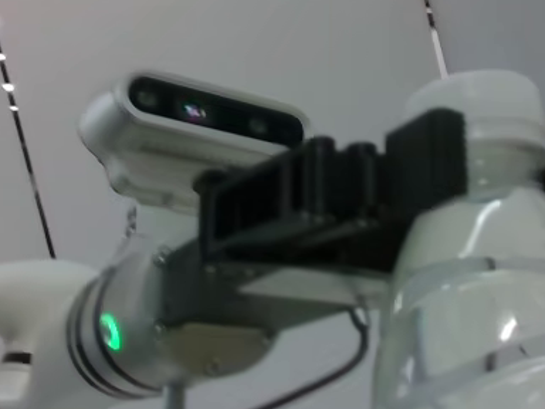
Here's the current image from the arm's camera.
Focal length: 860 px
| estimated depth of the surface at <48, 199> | 78.7 centimeters |
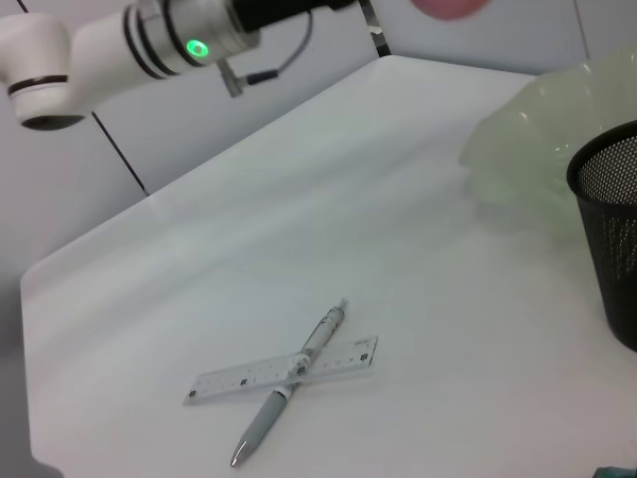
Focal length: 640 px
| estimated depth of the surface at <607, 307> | 36.8 centimeters |
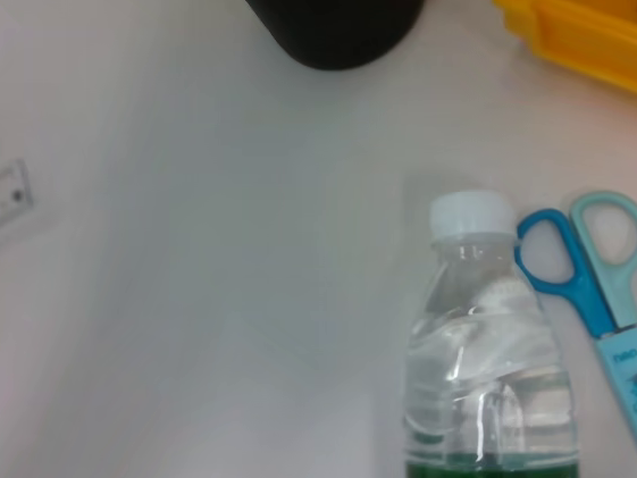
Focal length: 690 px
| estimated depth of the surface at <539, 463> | 23.8 centimeters |
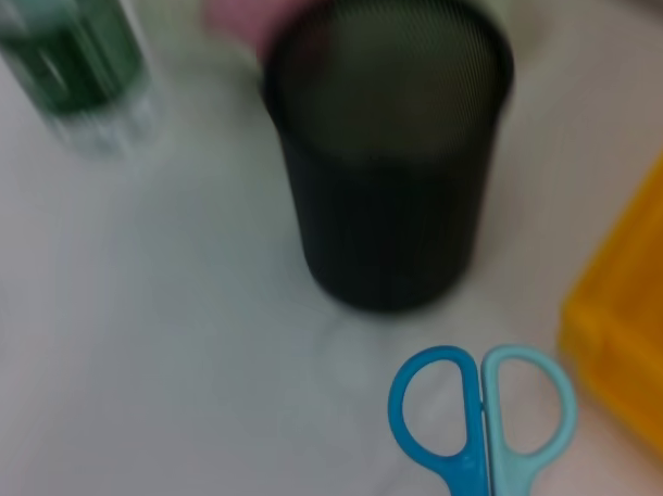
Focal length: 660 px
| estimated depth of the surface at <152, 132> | 35.3 centimeters |
